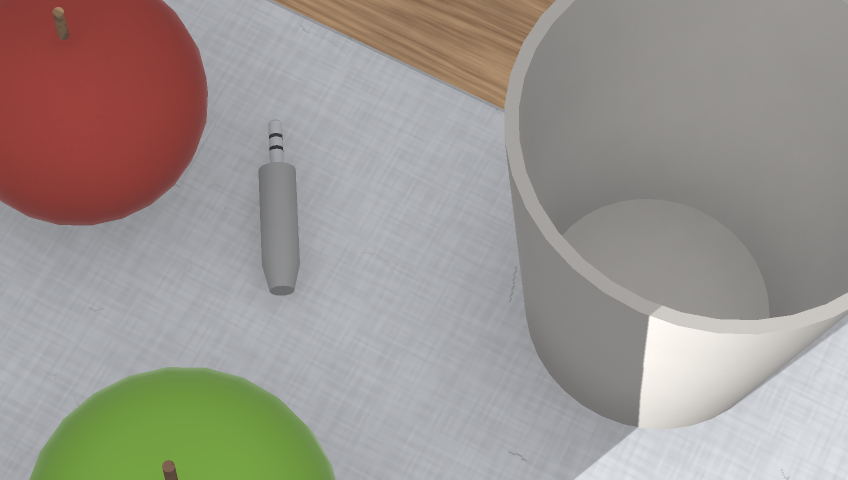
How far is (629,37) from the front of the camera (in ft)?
1.39

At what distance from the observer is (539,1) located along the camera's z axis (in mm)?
1253

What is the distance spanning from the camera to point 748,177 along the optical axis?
46.1cm

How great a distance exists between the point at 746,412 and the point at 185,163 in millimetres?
149

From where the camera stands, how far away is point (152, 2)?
448 mm

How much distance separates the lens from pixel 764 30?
1.385ft

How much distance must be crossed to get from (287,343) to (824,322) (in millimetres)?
145

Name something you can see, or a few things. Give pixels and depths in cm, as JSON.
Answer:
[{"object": "plug", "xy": [279, 217], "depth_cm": 46.9}]

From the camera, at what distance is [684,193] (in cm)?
47.8

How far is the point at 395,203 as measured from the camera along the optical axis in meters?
0.48

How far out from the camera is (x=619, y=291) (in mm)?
372

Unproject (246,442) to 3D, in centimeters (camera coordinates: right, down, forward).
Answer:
(-3.7, 4.2, 39.0)

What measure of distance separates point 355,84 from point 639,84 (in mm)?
88

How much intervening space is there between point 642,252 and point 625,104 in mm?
47

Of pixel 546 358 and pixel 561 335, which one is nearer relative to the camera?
pixel 561 335

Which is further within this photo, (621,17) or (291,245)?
(291,245)

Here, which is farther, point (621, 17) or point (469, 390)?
point (469, 390)

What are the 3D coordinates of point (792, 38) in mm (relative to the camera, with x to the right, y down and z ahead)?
(82, -45, 420)
